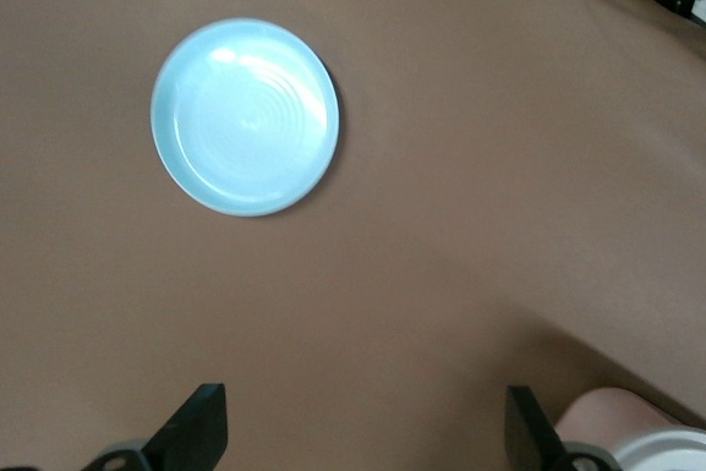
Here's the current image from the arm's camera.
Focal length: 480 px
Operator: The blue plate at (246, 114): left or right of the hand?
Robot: left
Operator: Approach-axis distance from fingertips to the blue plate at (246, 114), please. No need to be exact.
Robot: 0.32 m
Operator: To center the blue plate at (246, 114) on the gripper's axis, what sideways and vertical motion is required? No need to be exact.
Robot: left 0.14 m, then up 0.15 m
